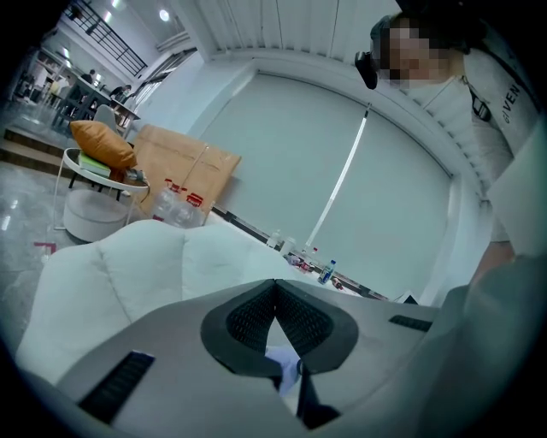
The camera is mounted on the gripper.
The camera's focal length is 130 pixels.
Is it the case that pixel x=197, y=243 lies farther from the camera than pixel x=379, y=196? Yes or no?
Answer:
no
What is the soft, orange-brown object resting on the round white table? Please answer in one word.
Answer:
Cushion
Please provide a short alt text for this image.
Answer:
A gripper's fisheye view of a bright room with white padded furniture, a round side table and a person standing at the right.
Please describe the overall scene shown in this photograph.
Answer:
The photograph is a wide-angle view of an indoor space, with a dark gripper in the foreground above a white, padded surface. Behind it are a small round table, a large piece of brown cardboard, assorted bottles and a wide, pale window covering. A person with a blurred face stands at the upper right, and a further area with furniture is visible at the upper left.
